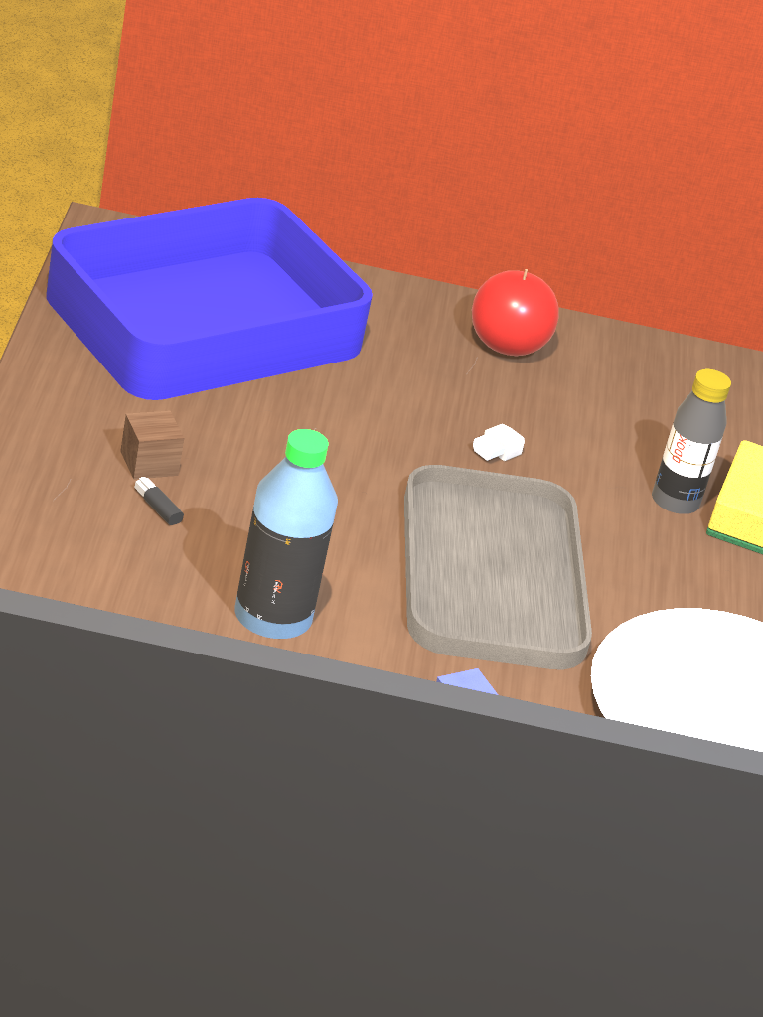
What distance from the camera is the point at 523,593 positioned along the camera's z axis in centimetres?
197.9

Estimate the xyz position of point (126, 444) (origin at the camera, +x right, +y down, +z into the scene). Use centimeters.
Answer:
(-20.8, -5.2, 202.2)

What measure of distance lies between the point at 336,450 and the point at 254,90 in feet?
1.956

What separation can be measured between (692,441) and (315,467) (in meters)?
0.402

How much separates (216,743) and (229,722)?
1.9 cm

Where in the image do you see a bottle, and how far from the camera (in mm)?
[692, 444], 2069 mm

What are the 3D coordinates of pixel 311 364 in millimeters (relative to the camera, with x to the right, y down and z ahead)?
(-62, -127, 2187)

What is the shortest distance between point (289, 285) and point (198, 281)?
8.6cm

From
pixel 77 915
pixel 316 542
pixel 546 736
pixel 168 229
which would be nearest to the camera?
pixel 546 736

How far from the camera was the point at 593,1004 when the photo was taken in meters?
1.536

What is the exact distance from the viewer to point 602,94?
250.3 cm

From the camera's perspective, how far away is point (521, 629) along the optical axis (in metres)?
1.943

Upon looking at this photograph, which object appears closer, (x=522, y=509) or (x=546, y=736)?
(x=546, y=736)

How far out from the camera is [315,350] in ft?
7.145

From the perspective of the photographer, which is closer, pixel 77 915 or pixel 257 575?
pixel 77 915

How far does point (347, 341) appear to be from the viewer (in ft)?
7.198

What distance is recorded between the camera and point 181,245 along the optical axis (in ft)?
7.441

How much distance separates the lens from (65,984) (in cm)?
158.0
